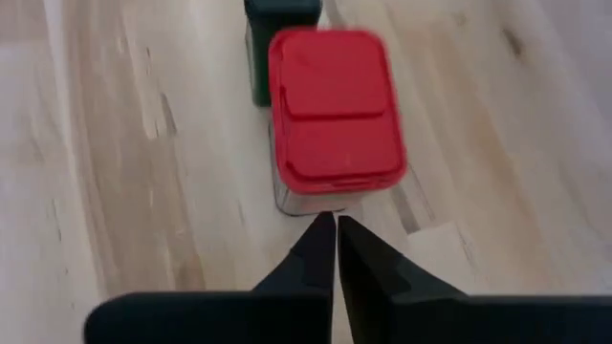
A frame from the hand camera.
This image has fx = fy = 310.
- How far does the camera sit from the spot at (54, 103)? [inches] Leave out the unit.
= 7.1
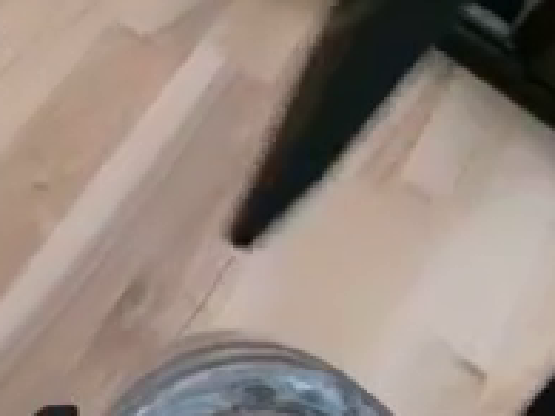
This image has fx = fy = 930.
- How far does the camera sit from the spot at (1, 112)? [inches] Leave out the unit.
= 17.6
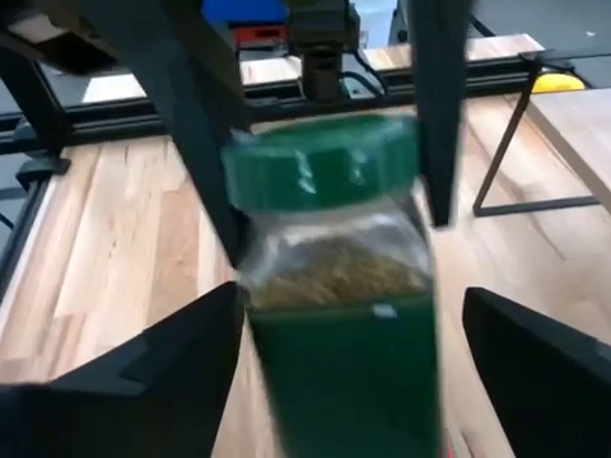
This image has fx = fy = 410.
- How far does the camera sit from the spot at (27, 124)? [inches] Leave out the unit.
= 21.2
